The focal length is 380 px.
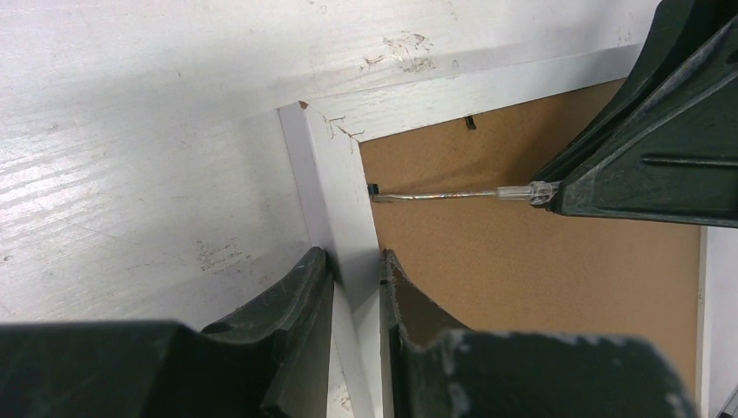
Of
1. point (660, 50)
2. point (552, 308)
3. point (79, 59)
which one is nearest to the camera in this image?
point (79, 59)

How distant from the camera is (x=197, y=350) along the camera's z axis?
38 millimetres

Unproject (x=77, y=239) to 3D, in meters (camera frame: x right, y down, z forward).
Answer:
(-0.090, 0.008, 0.116)

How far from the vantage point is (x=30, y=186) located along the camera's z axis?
109 mm

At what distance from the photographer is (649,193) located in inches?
5.60

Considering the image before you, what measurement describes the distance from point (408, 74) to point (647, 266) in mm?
224

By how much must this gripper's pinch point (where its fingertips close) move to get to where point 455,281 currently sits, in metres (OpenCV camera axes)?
(0.046, 0.014, 0.025)

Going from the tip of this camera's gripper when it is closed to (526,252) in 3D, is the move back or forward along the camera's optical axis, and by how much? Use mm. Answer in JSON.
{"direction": "forward", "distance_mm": 46}

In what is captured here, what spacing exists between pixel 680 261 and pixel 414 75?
0.267 metres

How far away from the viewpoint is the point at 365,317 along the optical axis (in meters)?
0.146

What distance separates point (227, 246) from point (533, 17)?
19.7 cm

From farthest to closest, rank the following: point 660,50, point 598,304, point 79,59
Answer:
point 598,304 > point 660,50 > point 79,59

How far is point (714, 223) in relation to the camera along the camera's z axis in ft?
0.459

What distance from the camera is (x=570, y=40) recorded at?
0.222 m

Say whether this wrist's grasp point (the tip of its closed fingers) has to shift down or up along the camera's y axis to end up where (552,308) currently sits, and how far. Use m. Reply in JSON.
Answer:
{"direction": "down", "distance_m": 0.037}

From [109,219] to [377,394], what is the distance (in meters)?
0.118

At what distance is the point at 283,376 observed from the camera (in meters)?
0.061

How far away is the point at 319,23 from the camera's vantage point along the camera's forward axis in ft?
0.478

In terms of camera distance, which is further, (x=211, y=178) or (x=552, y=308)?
(x=552, y=308)

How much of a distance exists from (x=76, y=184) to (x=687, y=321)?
0.413m

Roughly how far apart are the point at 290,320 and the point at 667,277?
312 mm

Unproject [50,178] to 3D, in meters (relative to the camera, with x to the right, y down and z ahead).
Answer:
(-0.095, -0.010, 0.111)

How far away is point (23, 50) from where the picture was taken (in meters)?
0.105

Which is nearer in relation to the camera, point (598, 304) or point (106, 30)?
point (106, 30)

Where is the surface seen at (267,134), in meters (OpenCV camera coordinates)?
(-0.037, -0.030, 0.141)

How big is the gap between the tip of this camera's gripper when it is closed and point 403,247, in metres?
0.022

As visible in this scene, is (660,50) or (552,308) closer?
(660,50)
